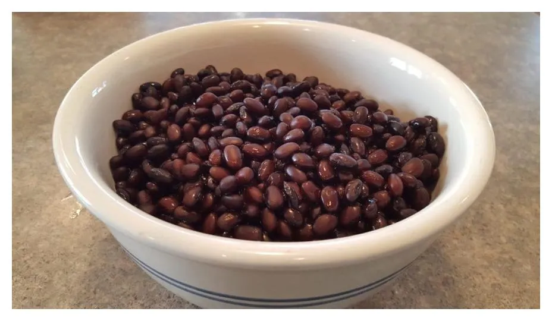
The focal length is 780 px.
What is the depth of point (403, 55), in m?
0.449
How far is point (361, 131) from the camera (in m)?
0.405
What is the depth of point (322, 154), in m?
0.385
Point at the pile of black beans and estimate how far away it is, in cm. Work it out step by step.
Position in the image: (271, 156)
Edge pixels: (116, 144), (438, 170)
Span in pixels = √((438 − 116)² + (170 − 144)²) = 323 px
Real span ≈ 16.4 cm
Depth = focal length × real span ÷ span in pixels = 780 × 16.4 ÷ 323 = 39.6 cm
